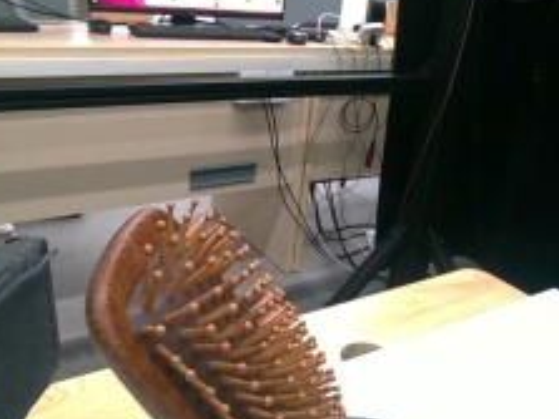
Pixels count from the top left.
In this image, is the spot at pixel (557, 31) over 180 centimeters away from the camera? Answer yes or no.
No.
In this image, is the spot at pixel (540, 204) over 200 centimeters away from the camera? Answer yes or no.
No.
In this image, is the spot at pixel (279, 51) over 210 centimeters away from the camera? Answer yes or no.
No.
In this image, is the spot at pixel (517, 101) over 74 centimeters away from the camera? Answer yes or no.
Yes.
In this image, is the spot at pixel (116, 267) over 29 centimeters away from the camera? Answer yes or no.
No.
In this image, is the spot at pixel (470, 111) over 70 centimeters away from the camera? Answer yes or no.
Yes.
